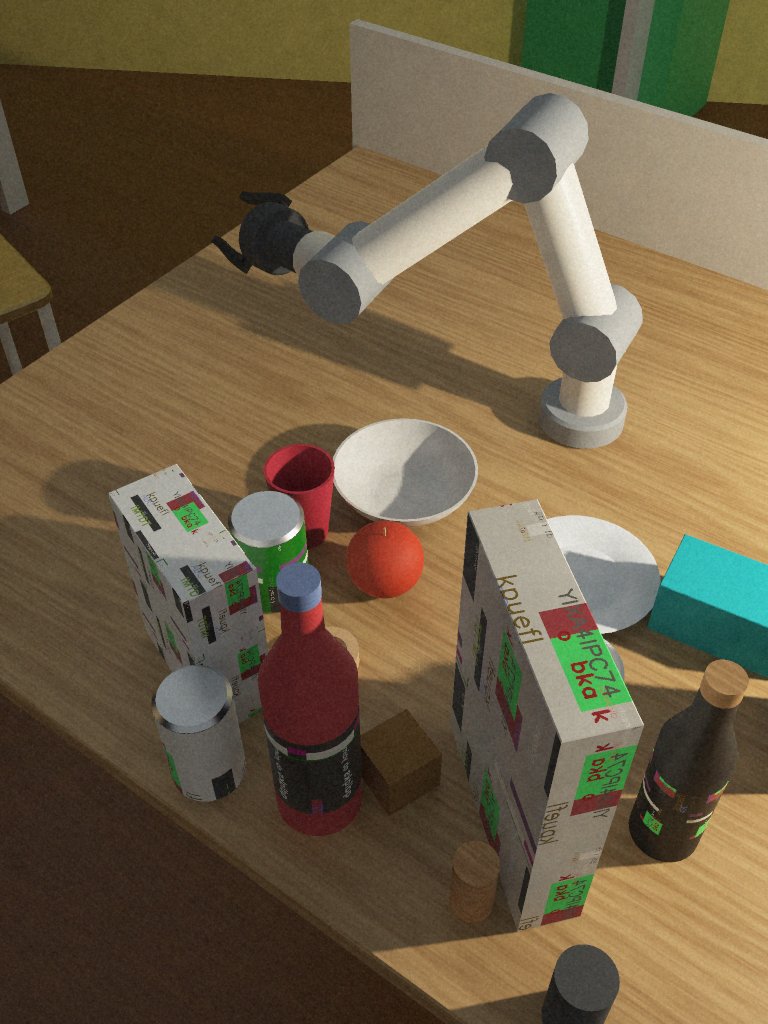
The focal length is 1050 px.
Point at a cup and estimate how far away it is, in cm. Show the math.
Pixel: (304, 476)
Edge pixels: (283, 448), (329, 518)
Apparent span = sqrt((329 - 283)^2 + (518 - 448)^2) = 84 px
Real span: about 8.8 cm
Depth = focal length * real span / apparent span = 1050 * 8.8 / 84 = 110.0 cm
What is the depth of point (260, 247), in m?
1.22
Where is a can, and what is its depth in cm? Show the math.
Pixel: (200, 732)
Edge pixels: (161, 741), (238, 726)
Apparent span = sqrt((238 - 161)^2 + (741 - 726)^2) = 78 px
Real span: about 6.4 cm
Depth = focal length * real span / apparent span = 1050 * 6.4 / 78 = 86.2 cm
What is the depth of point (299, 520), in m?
1.00
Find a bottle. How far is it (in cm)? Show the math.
Pixel: (689, 767)
Edge pixels: (655, 746), (730, 774)
Apparent span = sqrt((730 - 655)^2 + (774 - 746)^2) = 80 px
Real span: about 5.7 cm
Depth = focal length * real span / apparent span = 1050 * 5.7 / 80 = 74.8 cm
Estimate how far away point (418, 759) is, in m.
0.89
